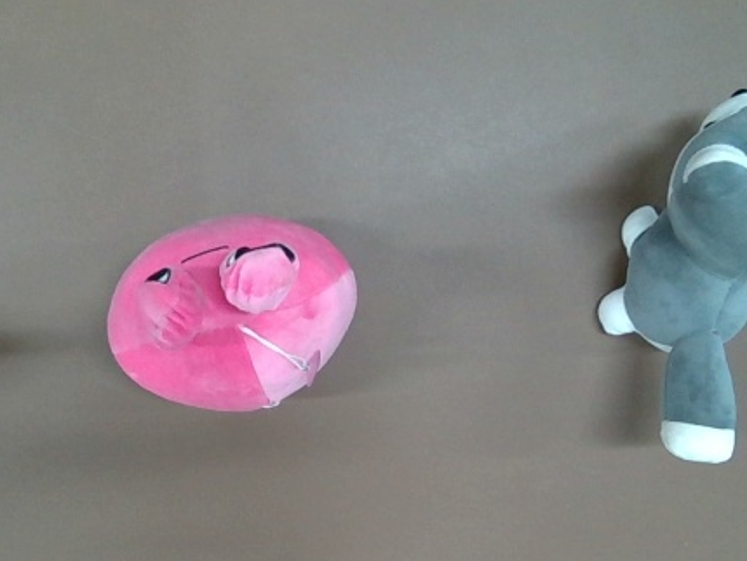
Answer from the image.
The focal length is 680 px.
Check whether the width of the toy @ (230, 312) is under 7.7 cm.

No

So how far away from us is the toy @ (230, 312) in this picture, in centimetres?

44.4 cm

